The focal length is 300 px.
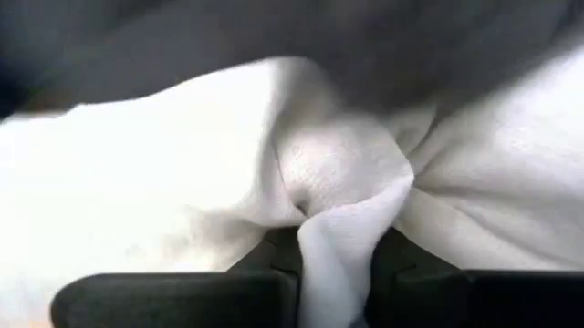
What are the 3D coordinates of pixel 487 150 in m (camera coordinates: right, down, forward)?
(0.067, -0.005, 0.102)

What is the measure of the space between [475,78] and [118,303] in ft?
0.403

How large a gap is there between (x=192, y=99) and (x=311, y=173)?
0.151 feet

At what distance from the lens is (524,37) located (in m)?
0.105

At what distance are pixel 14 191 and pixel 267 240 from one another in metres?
0.103

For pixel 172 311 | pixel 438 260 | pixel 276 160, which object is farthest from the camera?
pixel 276 160

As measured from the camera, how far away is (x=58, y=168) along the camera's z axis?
106mm

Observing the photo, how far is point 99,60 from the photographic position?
4.34 inches

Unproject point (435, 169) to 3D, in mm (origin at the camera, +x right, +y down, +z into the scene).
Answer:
(51, 1, 106)

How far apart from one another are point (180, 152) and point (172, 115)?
13 millimetres

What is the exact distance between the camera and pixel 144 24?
107 millimetres

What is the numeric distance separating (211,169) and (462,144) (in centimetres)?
8.7

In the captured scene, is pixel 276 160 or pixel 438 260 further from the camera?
pixel 276 160

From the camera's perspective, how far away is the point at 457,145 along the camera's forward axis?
106mm

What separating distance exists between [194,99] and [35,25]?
0.071 metres

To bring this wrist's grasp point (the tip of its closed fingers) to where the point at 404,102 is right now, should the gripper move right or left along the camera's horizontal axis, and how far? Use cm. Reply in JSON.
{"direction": "right", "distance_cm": 3.0}

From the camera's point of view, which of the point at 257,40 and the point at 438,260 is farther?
the point at 257,40

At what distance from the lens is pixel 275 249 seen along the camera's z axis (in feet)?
0.227

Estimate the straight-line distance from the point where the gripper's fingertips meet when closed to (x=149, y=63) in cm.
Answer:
8.7

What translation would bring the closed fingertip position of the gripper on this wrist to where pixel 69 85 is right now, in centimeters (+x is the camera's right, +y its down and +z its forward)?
(-9.6, -5.0, 0.2)

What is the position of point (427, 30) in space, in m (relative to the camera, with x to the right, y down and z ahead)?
(0.049, -0.050, 0.108)

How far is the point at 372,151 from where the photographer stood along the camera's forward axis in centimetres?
8.8

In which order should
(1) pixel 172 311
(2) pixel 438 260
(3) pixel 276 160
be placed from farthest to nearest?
(3) pixel 276 160 > (2) pixel 438 260 > (1) pixel 172 311

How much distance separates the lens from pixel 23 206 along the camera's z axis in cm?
10.8

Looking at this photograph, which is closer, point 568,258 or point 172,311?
point 172,311

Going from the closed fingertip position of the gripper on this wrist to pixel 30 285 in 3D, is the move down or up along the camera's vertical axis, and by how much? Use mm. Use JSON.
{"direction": "down", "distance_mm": 26}

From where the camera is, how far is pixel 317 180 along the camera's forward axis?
0.085 meters
